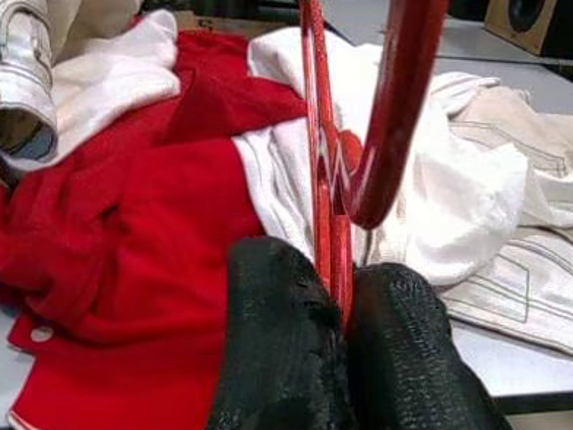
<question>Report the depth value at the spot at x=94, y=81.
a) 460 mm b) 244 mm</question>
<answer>a)</answer>
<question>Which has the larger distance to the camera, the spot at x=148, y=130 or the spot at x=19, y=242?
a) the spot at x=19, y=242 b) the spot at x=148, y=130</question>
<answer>b)</answer>
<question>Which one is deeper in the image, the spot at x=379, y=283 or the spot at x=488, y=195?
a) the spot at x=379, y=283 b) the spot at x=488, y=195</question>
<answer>b)</answer>
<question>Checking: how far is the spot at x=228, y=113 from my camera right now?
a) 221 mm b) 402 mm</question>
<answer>b)</answer>
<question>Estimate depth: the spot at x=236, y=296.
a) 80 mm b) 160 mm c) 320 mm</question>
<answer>a)</answer>
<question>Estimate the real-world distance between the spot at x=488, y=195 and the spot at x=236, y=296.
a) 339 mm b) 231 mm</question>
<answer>a)</answer>
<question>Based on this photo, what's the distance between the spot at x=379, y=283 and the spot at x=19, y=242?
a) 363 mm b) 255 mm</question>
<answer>b)</answer>
